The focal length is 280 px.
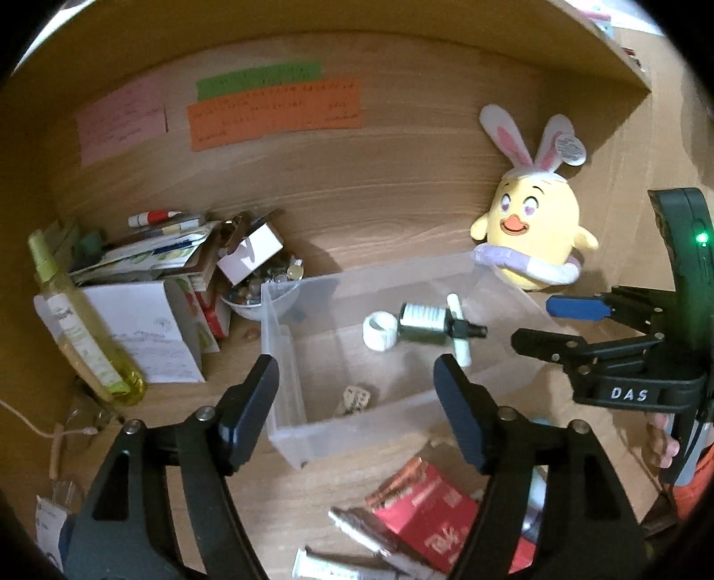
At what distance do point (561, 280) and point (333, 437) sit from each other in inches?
12.49

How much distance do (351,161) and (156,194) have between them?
0.848 feet

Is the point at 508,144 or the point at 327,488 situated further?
the point at 508,144

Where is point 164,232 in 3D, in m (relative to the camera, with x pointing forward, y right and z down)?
(0.255, -0.222, -0.065)

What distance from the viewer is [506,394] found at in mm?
235

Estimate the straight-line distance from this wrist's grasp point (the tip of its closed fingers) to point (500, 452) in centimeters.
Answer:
8.3

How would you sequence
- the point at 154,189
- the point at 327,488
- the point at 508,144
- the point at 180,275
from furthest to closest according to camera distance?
the point at 508,144, the point at 154,189, the point at 180,275, the point at 327,488

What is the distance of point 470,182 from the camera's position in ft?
1.246

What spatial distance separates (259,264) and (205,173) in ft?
0.455

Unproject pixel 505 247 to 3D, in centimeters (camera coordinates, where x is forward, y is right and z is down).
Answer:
(32.4, 19.8, -5.5)

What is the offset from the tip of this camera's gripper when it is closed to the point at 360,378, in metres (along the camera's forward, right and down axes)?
(0.136, 0.004, 0.055)

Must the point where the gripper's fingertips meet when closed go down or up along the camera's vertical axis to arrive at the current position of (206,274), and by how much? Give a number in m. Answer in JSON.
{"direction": "up", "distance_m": 0.050}

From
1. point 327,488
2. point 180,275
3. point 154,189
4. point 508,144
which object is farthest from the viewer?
point 508,144

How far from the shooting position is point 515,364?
183 millimetres

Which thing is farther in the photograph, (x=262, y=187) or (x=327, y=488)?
(x=262, y=187)

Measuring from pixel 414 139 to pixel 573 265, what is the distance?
275 millimetres

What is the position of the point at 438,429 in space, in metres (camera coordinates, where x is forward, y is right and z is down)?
(0.216, 0.073, 0.126)

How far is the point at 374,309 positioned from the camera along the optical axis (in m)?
0.320

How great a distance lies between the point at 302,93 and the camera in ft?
0.838

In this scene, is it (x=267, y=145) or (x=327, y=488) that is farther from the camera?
(x=267, y=145)

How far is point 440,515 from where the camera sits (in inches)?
5.20

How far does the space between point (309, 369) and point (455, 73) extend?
419 mm

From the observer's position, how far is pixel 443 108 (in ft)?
0.989

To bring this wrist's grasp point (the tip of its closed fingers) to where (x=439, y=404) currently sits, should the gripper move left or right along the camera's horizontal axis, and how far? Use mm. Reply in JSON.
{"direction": "right", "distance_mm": 61}

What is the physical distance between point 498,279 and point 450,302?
0.233 feet

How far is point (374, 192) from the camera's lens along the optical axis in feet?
1.165

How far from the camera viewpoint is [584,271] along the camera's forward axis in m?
0.325
